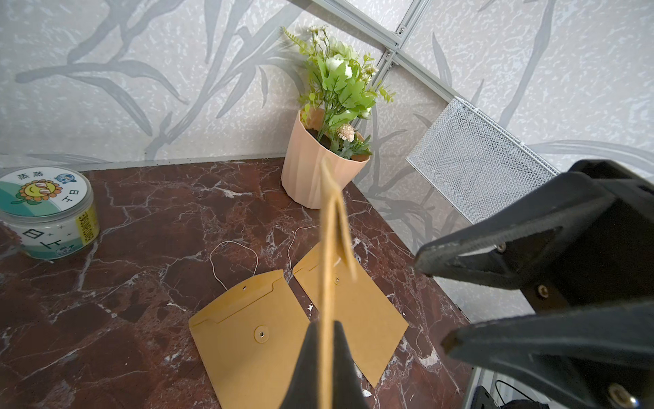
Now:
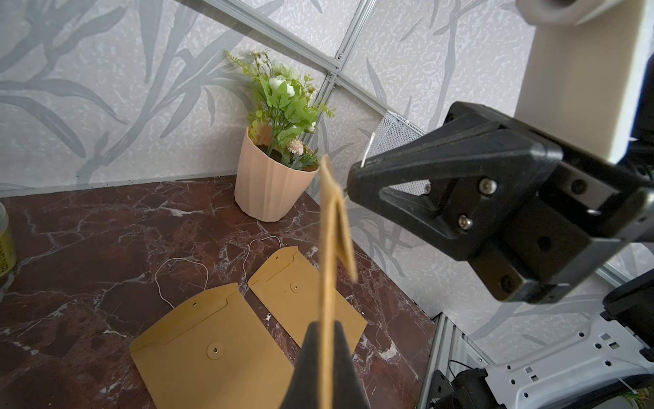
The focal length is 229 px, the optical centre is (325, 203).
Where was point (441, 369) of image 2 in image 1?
[486, 386]
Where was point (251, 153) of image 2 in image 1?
[302, 138]
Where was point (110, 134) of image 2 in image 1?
[173, 114]
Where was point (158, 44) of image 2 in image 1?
[219, 22]
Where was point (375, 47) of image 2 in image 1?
[445, 19]
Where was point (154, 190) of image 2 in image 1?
[209, 170]
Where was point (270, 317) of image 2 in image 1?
[312, 307]
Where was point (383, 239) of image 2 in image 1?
[429, 236]
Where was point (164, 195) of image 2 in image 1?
[217, 175]
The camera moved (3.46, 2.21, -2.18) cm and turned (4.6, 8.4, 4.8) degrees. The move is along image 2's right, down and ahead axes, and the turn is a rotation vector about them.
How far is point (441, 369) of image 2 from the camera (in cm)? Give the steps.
Same point in image 1: (486, 386)
Lens distortion: small, but non-square pixels can throw off triangulation
Estimated depth ≈ 55.2 cm
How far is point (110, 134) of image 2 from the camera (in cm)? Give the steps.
Same point in image 1: (173, 114)
Lens distortion: small
Corrected for the turn = (173, 114) rotated by (-4.6, -8.4, -4.8) degrees = (117, 141)
Disparity in x = 117 - 110 = 7 px, too small to triangulate
Estimated depth ≈ 45.3 cm
